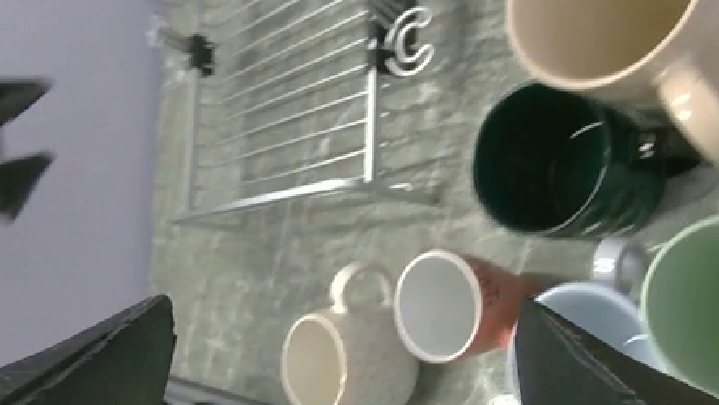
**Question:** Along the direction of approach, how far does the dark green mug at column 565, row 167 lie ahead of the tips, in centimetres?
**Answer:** 22.1cm.

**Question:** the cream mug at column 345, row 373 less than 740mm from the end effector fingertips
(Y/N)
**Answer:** Y.

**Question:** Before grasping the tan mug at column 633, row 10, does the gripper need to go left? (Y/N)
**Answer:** N.

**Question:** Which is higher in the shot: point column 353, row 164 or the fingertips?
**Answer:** Point column 353, row 164.

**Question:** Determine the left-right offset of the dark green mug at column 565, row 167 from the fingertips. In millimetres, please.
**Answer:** 137mm to the right.

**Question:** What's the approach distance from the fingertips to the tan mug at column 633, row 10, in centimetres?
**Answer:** 21.9cm.

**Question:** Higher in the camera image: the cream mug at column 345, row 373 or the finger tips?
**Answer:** The finger tips.

